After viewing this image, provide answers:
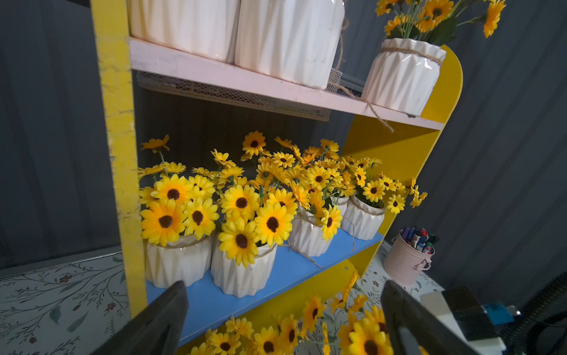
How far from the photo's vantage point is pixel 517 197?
0.52 meters

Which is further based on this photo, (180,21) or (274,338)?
(274,338)

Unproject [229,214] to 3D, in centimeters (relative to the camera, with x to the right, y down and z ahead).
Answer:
(-5.3, 3.4, 19.5)

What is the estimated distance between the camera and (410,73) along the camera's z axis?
259mm

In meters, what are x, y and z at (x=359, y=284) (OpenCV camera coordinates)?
(0.204, 0.269, 0.533)

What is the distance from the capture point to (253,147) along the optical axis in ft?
1.01

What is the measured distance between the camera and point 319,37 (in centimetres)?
15.2

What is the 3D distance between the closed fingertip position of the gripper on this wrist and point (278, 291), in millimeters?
233

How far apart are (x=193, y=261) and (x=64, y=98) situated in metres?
0.34

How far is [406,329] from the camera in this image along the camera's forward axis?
77 millimetres

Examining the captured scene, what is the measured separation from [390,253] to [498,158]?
0.38m

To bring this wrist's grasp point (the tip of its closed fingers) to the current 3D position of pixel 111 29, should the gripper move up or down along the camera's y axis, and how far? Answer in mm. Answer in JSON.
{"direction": "up", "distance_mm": 112}

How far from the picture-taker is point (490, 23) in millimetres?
227

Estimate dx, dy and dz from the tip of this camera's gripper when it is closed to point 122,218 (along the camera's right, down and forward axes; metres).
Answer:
(-0.104, -0.025, 0.033)

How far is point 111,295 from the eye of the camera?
36.6 centimetres

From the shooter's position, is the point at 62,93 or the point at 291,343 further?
the point at 62,93

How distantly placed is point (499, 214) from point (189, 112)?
0.84m

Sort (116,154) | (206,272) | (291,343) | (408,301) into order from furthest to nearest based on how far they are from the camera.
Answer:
(206,272) → (291,343) → (116,154) → (408,301)

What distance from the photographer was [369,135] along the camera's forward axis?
1.665ft

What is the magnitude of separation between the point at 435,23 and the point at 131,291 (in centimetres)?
42.5

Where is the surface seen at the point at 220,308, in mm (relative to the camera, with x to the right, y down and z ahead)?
(-81, 159, 256)

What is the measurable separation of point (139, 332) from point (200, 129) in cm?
44.9

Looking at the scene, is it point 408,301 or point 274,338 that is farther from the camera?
point 274,338

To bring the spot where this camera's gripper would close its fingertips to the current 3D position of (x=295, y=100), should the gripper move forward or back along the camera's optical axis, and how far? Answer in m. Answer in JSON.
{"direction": "forward", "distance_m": 0.069}

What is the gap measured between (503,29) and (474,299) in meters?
0.70

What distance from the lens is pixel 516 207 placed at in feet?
1.71

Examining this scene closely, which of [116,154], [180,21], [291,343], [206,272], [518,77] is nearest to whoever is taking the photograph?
[116,154]
